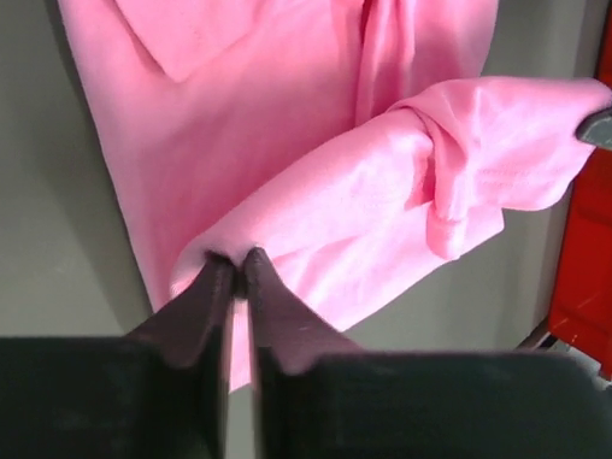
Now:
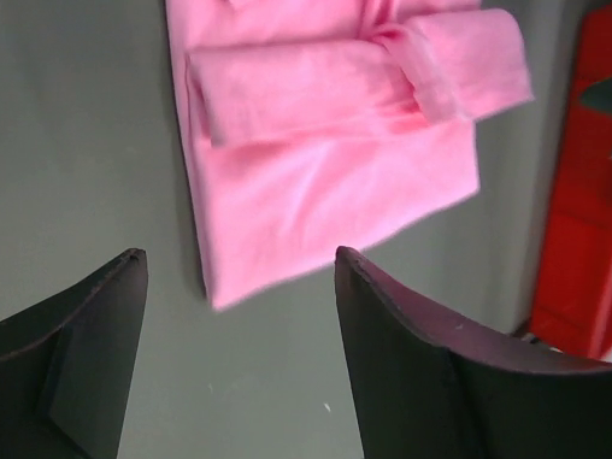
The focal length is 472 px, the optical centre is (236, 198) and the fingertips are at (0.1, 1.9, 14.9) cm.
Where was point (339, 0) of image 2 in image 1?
[319, 37]
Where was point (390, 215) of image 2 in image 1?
[399, 276]
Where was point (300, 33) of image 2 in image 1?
[270, 90]
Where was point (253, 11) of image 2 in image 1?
[202, 77]
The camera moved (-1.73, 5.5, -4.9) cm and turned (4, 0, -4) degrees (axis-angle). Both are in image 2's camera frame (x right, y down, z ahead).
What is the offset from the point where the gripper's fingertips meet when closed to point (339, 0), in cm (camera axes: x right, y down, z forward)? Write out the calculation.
Match in image 1: (319, 37)
Lens distortion: small
Corrected for the turn = (319, 37) rotated by (-4, 0, 4) degrees = (327, 79)
Disparity in y = 79 - 0 = 79 px
Pixels from centre = 79 - 198 = -119 px
Depth = (focal length * move down - pixels from centre * move ahead) / disparity = (472 * 5.5 - (-119) * (-4.9)) / 79 = (2596 - 583.1) / 79 = 2012.9 / 79 = 25.5 cm
Right of the camera = (x - centre x) * depth / focal length = (339 - 236) * 25.5 / 472 = 5.6 cm
Down from the camera = (y - centre y) * depth / focal length = (0 - 198) * 25.5 / 472 = -10.7 cm
Offset = (right, down, depth) - fingertips = (5.6, -10.7, 25.5) - (0.1, 1.9, 14.9) = (5.5, -12.6, 10.6) cm
Between the fingers? no
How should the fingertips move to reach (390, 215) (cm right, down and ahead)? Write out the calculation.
Match in image 1: (399, 276)
Lens distortion: small
Corrected for the turn = (399, 276) rotated by (-4, 0, 4) degrees = (394, 322)
Disparity in y = 322 - 215 = 107 px
Pixels from centre = 322 - 198 = 124 px
Depth = (focal length * move down - pixels from centre * move ahead) / disparity = (472 * 5.5 - 124 * (-4.9)) / 107 = (2596 - (-607.6)) / 107 = 3203.6 / 107 = 29.9 cm
Right of the camera = (x - centre x) * depth / focal length = (390 - 236) * 29.9 / 472 = 9.8 cm
Down from the camera = (y - centre y) * depth / focal length = (215 - 198) * 29.9 / 472 = 1.1 cm
Offset = (right, down, depth) - fingertips = (9.8, 1.1, 29.9) - (0.1, 1.9, 14.9) = (9.7, -0.8, 15.0) cm
Between the fingers? no
